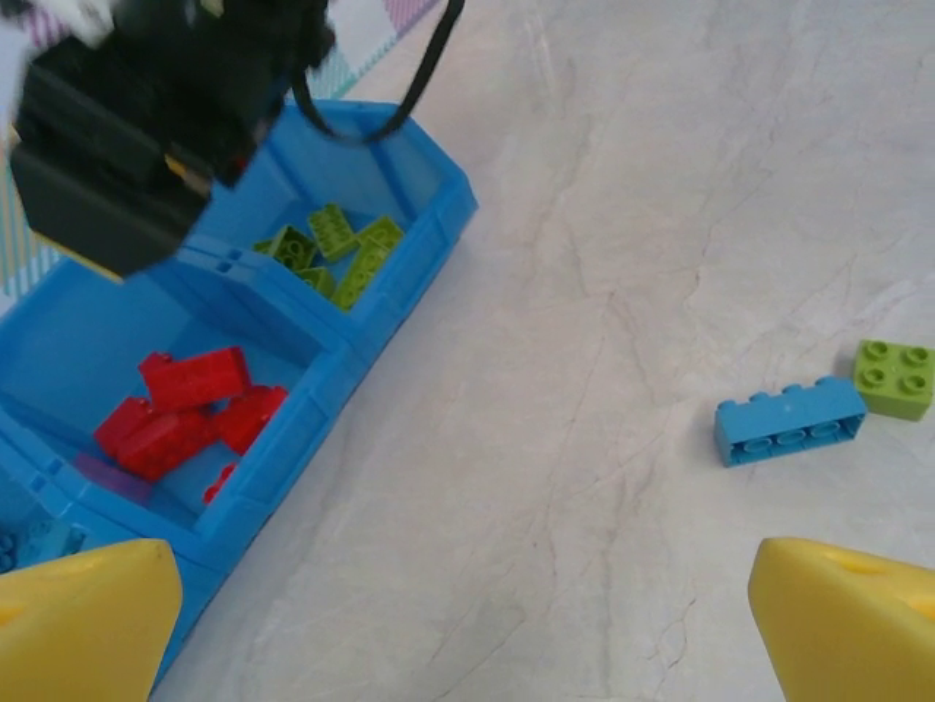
> so is the tray at pixel (396, 307) left of the tool tip or what
Yes
> What is the depth gap between the gripper fingertips and the tray at pixel (396, 307), along the approach direction only? A rough figure will do.
The tray at pixel (396, 307): 296 millimeters.
